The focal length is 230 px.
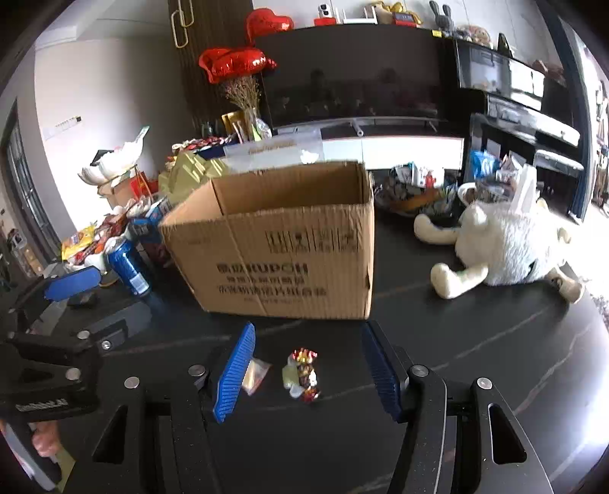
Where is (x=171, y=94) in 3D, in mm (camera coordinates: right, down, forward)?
(-1952, -2385, 2281)

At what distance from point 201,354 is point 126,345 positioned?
16.2 centimetres

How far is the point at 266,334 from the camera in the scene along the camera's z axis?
284mm

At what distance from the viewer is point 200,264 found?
24.9 cm

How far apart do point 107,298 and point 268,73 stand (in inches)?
59.56

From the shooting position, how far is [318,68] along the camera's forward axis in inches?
43.48

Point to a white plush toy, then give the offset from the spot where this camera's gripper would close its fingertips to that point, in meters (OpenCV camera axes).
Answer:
[506,243], offset (0.260, -0.060, 0.097)

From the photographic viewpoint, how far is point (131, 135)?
1812 mm

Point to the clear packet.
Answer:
(256, 376)

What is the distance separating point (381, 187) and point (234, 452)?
0.547 meters

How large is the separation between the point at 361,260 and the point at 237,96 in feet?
5.029

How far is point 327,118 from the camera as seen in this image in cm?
135.0

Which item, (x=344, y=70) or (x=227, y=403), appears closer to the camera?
(x=227, y=403)

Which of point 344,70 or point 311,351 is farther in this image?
point 344,70

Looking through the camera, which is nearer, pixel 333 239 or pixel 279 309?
pixel 333 239

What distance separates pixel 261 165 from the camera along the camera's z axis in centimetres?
43.9

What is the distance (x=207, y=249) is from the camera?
23.1 cm

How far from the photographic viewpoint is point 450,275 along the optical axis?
0.841 feet

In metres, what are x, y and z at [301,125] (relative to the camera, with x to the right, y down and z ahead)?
(-0.047, -0.920, 1.391)

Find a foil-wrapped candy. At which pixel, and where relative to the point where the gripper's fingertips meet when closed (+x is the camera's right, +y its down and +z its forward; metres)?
[302,374], offset (-0.007, 0.079, 0.091)
